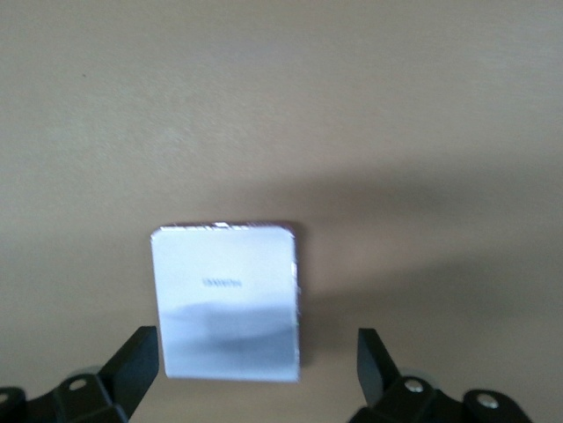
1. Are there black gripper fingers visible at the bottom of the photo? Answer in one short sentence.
Yes, black gripper fingers are visible at the bottom.
2. So is the spot at [227, 300] further from the camera than 70 millimetres, would you say? Return JSON.
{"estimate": true}
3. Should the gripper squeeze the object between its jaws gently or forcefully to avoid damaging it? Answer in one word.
Gently
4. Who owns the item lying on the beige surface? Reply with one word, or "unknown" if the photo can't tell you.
Unknown
5. what is distance between the spot at [227, 300] and the surface at [187, 33]
Report lengths in mm. Return JSON.
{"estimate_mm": 140}
